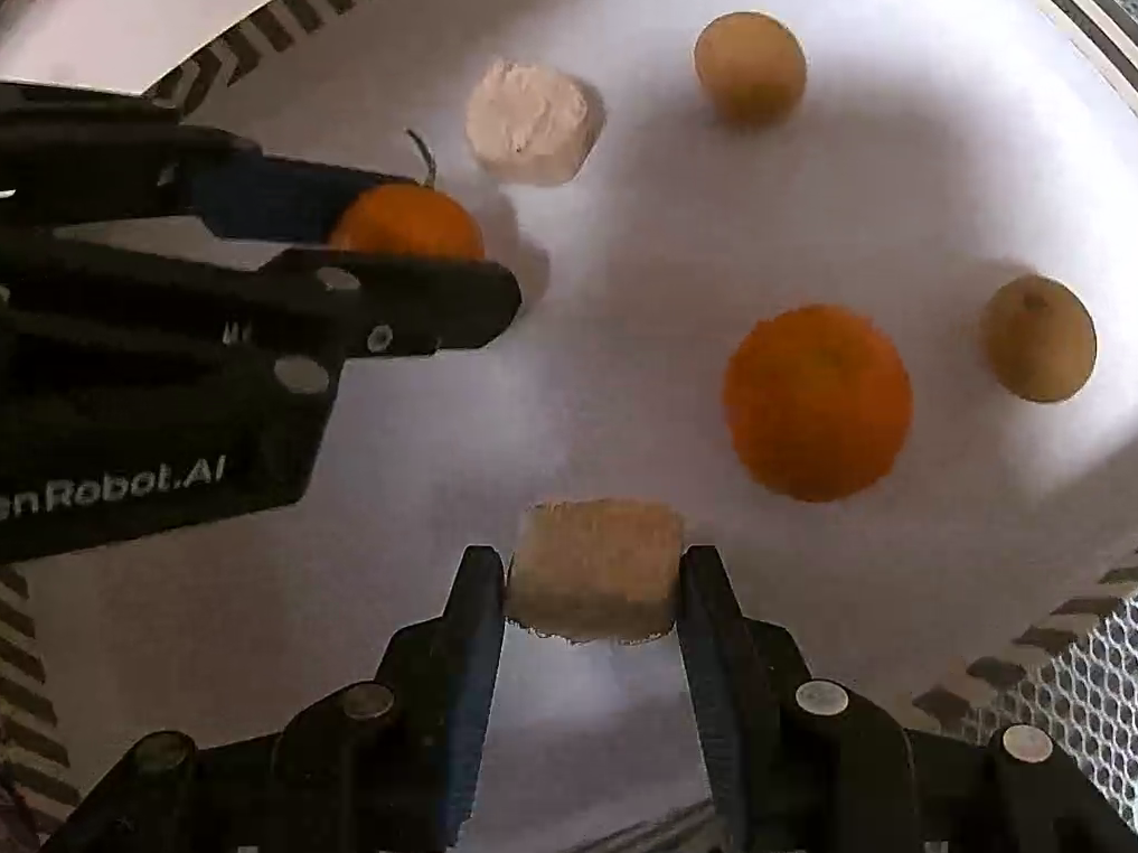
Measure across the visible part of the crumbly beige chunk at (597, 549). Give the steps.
Real size: about 2.5 cm
Opposite edges: (588, 642), (603, 499)
Size in the image = sqrt((603 - 588)^2 + (642 - 499)^2) = 144 px
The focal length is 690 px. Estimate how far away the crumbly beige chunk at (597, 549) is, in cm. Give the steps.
Distance from the camera = focal length * real size / size in the image = 690 * 2.5 / 144 = 12.0 cm
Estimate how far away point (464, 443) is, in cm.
15.0
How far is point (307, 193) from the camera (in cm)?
14.6
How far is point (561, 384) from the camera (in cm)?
14.9
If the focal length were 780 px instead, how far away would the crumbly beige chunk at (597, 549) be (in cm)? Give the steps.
Distance from the camera = focal length * real size / size in the image = 780 * 2.5 / 144 = 13.5 cm
